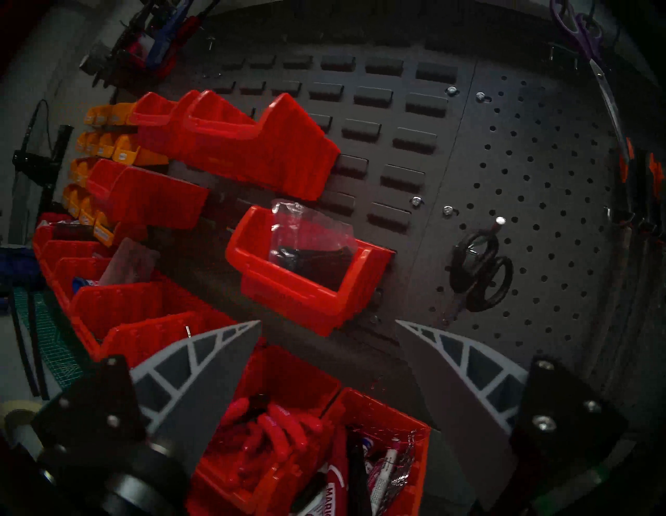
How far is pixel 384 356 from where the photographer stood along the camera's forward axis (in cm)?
30.8

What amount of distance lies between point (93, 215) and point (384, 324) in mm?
654

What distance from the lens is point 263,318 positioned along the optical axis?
374 millimetres

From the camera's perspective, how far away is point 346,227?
0.927ft

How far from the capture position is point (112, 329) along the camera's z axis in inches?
9.17

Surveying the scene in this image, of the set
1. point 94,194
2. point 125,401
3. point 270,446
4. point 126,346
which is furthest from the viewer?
point 94,194

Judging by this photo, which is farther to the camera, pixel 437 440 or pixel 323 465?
pixel 437 440

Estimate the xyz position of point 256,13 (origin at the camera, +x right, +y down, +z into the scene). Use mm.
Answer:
(-143, -478, 414)

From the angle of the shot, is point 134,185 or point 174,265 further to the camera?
point 174,265

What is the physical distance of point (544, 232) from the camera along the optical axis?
24.7cm

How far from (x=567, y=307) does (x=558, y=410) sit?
277 mm

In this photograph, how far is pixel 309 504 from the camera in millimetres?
166

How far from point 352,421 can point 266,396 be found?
0.10m

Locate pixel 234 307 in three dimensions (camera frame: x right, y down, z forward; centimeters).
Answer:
(-15.0, 8.2, 39.4)

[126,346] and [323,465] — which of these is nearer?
[323,465]

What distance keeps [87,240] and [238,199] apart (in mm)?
339

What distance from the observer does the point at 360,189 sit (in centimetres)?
32.5

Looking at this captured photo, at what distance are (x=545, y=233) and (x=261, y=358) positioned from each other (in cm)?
35.3

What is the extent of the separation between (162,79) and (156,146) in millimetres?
432

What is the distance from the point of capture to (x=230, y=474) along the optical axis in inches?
6.36

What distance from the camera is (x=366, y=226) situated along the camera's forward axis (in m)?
0.32

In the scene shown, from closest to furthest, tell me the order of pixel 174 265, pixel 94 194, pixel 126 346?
pixel 126 346
pixel 94 194
pixel 174 265

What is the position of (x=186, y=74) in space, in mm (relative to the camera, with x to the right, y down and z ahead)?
(-308, -394, 479)
